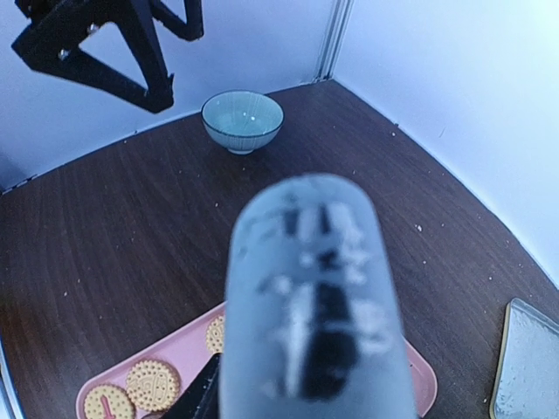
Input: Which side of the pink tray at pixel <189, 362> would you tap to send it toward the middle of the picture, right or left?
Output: Left
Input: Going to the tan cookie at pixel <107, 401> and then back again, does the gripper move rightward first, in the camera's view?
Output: No
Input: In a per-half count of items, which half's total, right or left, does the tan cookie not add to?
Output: Right
